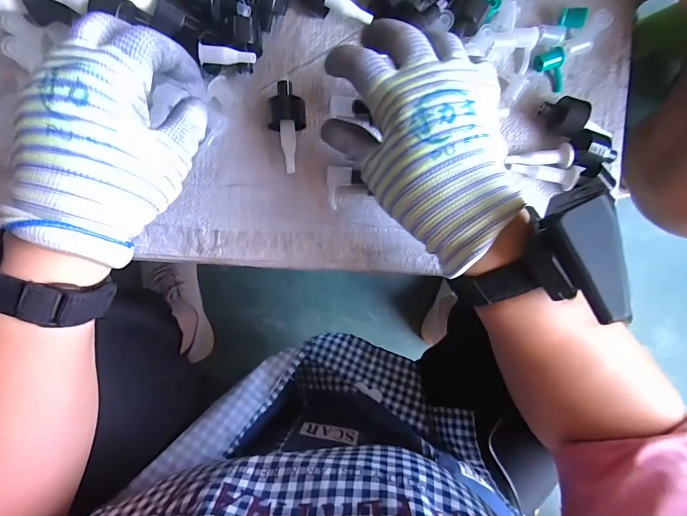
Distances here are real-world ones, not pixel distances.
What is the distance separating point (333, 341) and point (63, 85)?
320mm

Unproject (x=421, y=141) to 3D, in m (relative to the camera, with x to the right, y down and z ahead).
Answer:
(0.045, -0.067, 0.214)

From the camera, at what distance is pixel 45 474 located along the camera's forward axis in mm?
231

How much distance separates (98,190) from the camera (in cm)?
19.9

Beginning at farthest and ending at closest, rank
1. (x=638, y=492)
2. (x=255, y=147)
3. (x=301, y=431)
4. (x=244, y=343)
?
(x=244, y=343) → (x=301, y=431) → (x=255, y=147) → (x=638, y=492)

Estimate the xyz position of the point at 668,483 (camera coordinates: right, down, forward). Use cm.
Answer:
(17.1, 11.9, 19.5)

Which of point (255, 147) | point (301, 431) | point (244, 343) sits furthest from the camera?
point (244, 343)

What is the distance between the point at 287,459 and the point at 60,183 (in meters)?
0.200

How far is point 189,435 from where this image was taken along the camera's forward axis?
333mm

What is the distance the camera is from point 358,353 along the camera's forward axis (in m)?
0.415

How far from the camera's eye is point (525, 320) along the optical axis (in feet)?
0.760

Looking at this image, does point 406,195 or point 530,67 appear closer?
point 406,195

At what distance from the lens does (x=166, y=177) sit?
0.226 metres

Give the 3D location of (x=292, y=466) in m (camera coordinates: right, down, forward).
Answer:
(-0.030, 0.125, 0.224)

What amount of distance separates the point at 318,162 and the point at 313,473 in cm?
23.3

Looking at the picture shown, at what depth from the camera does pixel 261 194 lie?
319 millimetres

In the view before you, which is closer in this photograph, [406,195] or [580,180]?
[406,195]

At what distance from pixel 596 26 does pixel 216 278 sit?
639mm

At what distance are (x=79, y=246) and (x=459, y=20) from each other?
1.062ft

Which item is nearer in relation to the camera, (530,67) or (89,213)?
(89,213)

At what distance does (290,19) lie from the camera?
31.2cm

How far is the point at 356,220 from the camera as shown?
33.0 cm

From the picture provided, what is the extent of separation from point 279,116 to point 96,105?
0.444ft
